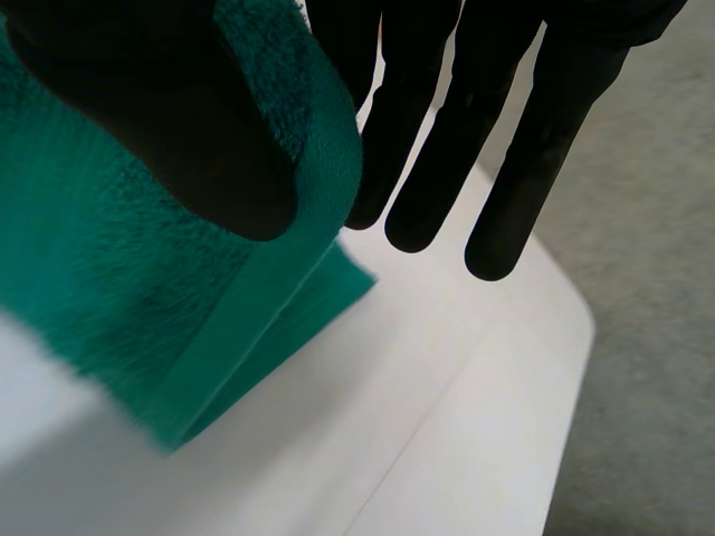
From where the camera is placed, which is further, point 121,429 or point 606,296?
point 606,296

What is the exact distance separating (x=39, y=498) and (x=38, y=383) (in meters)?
0.046

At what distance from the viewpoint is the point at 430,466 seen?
293 mm

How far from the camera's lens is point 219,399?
9.15 inches

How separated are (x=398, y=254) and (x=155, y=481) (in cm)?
26.3

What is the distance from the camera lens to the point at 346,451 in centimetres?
26.2

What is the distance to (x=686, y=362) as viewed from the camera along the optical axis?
58.3 centimetres

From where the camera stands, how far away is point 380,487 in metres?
0.263

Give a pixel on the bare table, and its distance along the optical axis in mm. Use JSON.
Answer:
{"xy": [391, 424], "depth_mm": 292}

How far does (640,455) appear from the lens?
26.32 inches

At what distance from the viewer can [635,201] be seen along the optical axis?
0.556 meters

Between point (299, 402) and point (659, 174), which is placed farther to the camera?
point (659, 174)

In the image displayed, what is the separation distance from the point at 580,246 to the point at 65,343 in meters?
0.617

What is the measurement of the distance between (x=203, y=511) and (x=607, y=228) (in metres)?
0.585

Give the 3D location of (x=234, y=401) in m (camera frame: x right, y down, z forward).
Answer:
(-0.064, 0.074, 0.237)

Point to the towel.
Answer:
(102,303)

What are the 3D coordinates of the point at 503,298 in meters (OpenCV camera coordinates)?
(0.162, 0.037, 0.475)

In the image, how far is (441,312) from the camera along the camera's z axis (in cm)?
39.1
